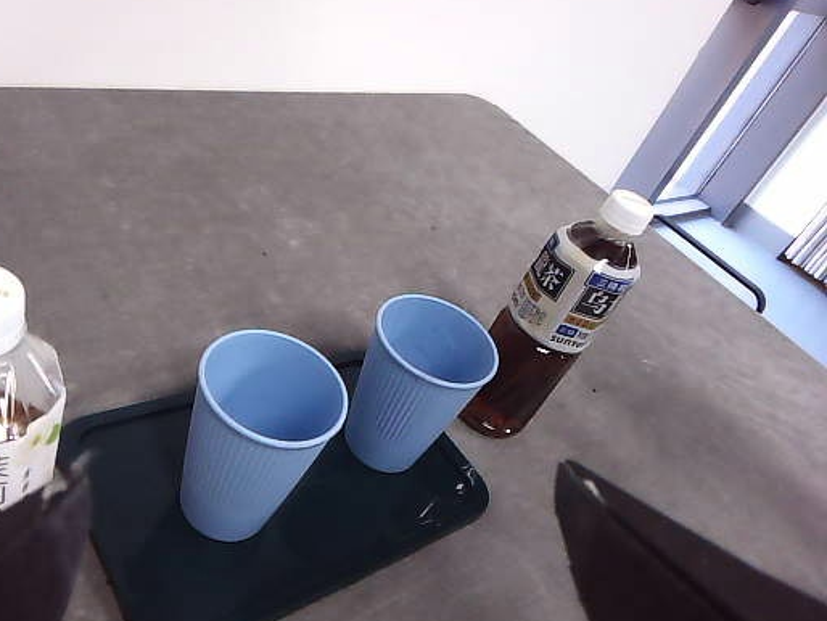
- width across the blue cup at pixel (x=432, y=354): 0.071 m
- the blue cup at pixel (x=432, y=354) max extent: 0.121 m
